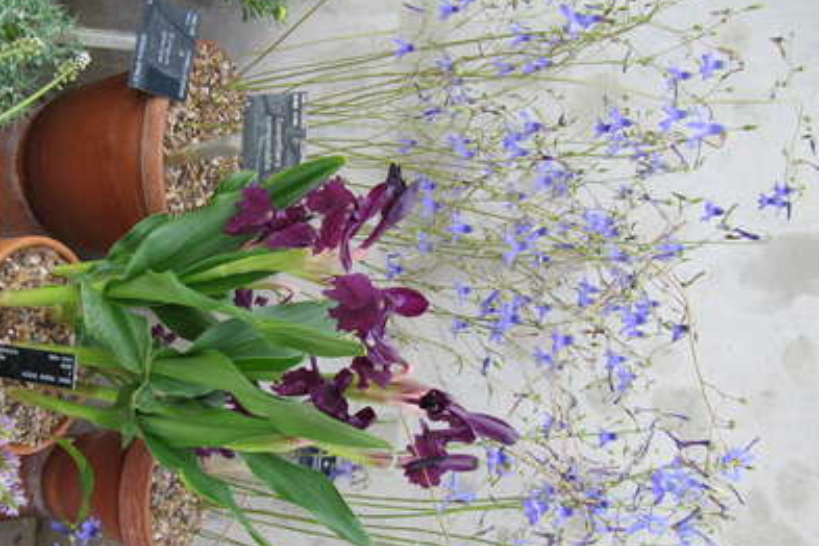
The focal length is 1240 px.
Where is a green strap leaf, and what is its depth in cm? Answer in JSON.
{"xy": [261, 321], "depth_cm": 93.7}
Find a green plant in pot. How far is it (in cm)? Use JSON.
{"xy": [249, 344], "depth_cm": 104.1}
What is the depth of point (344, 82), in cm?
152.1
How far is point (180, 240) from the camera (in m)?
1.03
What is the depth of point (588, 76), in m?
1.52
